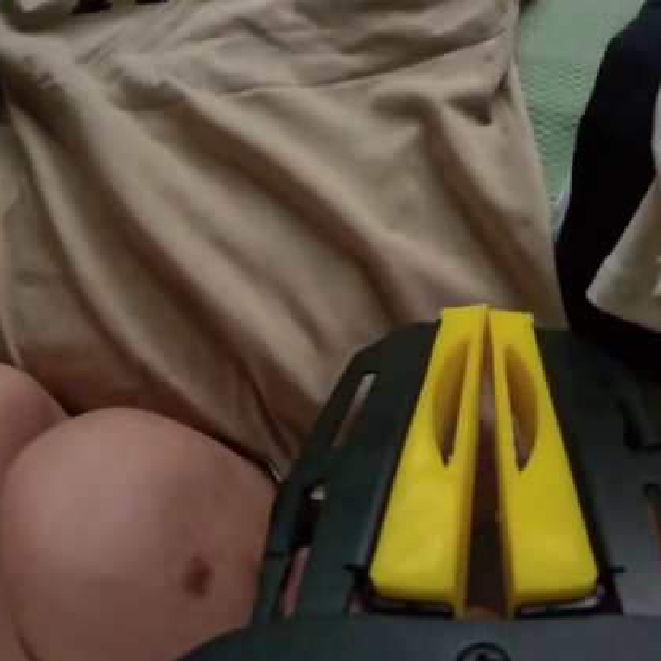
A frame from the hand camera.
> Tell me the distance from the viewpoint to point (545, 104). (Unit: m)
0.272 m
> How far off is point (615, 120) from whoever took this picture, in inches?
6.5 in
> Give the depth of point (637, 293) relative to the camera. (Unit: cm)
16.4 cm
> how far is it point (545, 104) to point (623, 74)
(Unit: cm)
11.4 cm
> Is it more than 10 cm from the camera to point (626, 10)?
yes
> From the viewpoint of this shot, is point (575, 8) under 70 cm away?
yes
